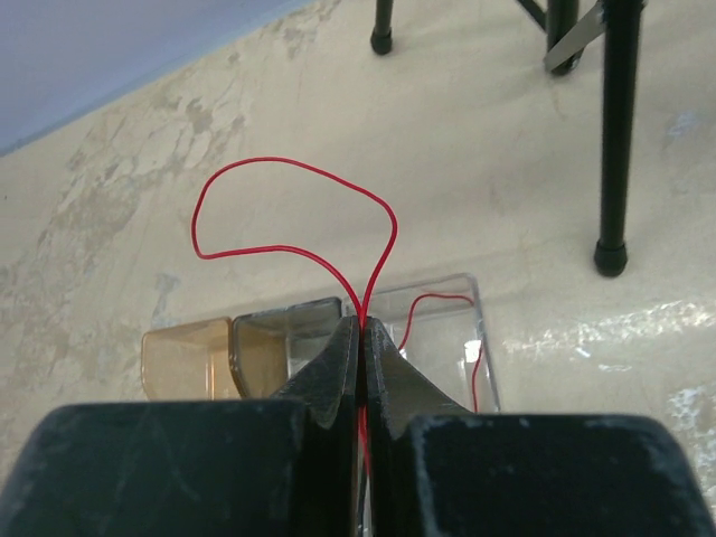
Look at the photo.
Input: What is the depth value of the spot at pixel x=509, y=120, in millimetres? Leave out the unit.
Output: 324
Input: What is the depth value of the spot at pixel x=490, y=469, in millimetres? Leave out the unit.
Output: 30
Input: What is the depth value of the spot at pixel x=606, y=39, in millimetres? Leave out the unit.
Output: 170
